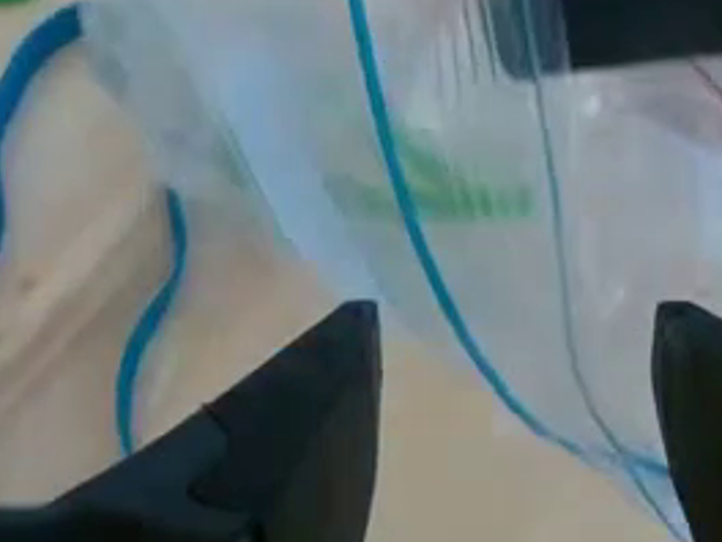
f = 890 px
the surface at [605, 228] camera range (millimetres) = 253
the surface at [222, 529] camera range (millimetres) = 57
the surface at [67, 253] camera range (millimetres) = 226
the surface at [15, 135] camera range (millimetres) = 233
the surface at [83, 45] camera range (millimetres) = 243
